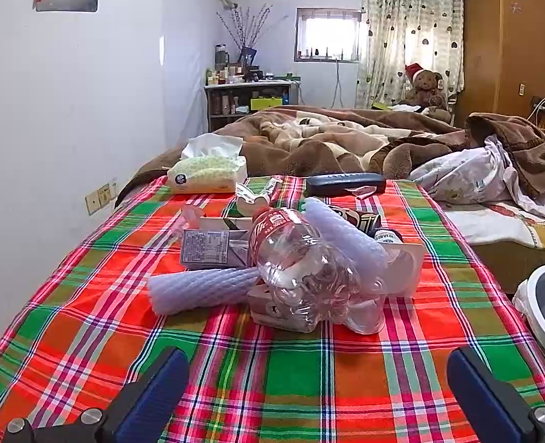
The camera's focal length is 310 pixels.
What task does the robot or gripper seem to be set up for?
Picking up or sorting cluttered items
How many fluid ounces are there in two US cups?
There are 16 US fluid ounces in two US cups.
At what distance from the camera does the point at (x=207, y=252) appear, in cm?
30.4 cm.
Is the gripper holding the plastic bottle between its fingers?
No, the bottle is lying on the pile and the gripper's fingers are empty.
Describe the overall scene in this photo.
A pile of mixed items, including a clear plastic bottle, foam netting and small boxes, sits on a surface covered with a bright checked cloth. Behind it is a bedroom with a rumpled brown blanket on a bed, a teddy bear in a red hat and a small window with a patterned curtain. Two dark gripper fingers reach in from the bottom of the view.
